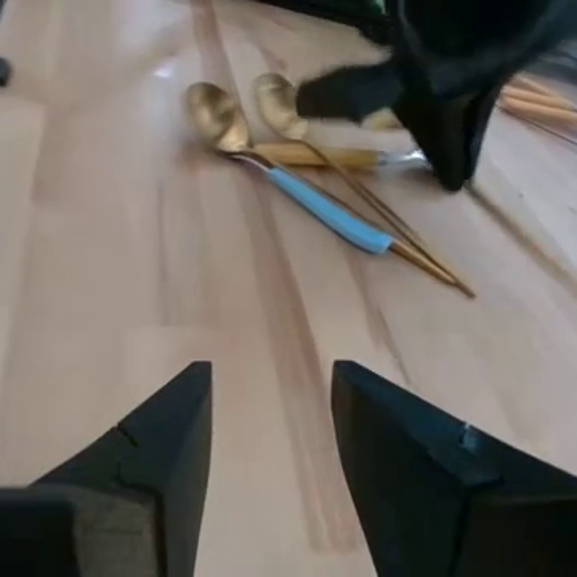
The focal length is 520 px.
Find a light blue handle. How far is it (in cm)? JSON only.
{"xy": [343, 223], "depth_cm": 31.5}
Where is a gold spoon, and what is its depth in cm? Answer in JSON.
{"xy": [273, 88], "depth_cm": 35.7}
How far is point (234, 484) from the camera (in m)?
0.193
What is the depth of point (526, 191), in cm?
43.3
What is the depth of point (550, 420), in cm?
26.0
